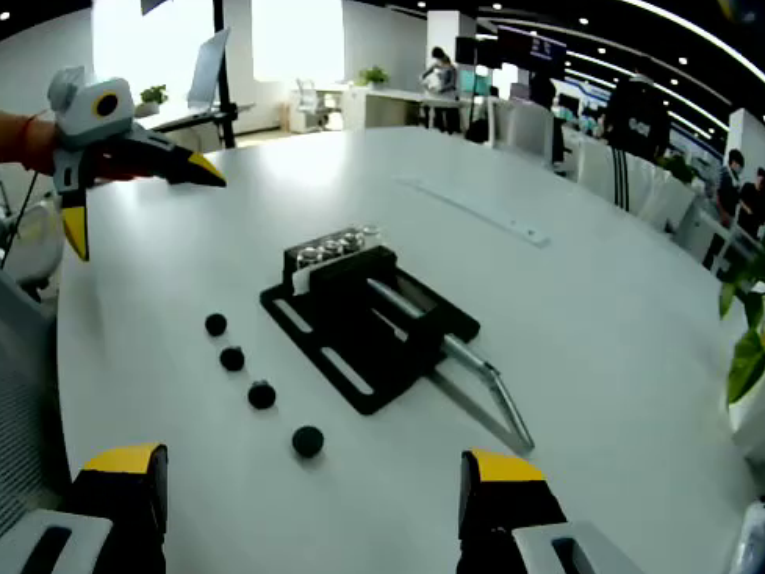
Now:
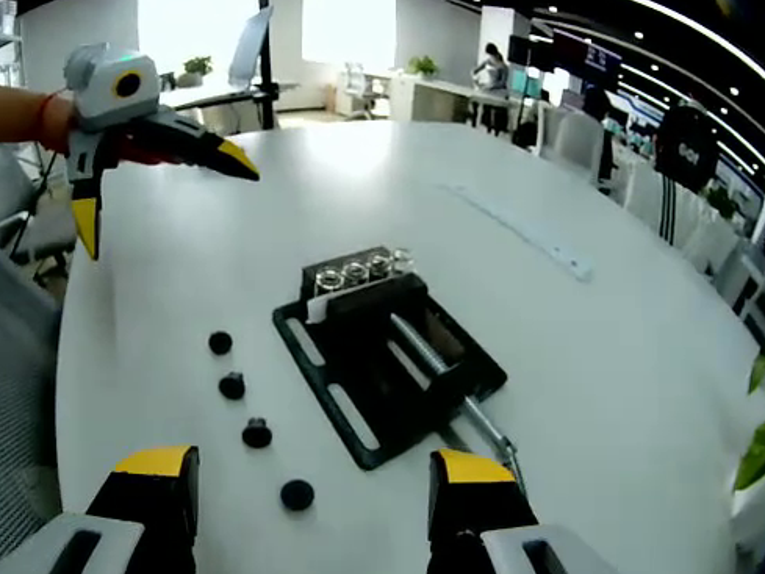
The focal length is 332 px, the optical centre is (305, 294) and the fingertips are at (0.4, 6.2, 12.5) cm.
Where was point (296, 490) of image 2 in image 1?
[306, 435]
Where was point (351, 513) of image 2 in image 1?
[358, 454]
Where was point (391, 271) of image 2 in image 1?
[362, 245]
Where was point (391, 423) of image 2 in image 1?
[382, 372]
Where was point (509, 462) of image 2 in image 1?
[496, 383]
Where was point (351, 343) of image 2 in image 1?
[334, 309]
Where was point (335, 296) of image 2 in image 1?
[316, 268]
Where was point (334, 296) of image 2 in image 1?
[314, 268]
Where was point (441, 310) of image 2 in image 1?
[411, 277]
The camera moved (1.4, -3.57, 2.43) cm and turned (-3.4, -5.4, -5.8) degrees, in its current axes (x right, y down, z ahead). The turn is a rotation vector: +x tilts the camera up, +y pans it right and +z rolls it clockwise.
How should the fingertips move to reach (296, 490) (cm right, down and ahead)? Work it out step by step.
Match in image 1: (306, 435)
Lens distortion: too large to triangulate
Depth by eye ≈ 15.9 cm
Right of the camera ≈ -0.5 cm
Down from the camera ≈ 10.7 cm
Offset = (right, down, depth) - fingertips = (-0.5, 10.7, 15.9) - (0.4, 6.2, 12.5) = (-0.9, 4.5, 3.4) cm
Between the fingers? no
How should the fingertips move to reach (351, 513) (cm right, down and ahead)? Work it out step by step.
Match in image 1: (358, 454)
Lens distortion: too large to triangulate
Depth by eye ≈ 15.9 cm
Right of the camera ≈ 2.6 cm
Down from the camera ≈ 12.5 cm
Offset = (right, down, depth) - fingertips = (2.6, 12.5, 15.9) - (0.4, 6.2, 12.5) = (2.2, 6.3, 3.4) cm
Between the fingers? no
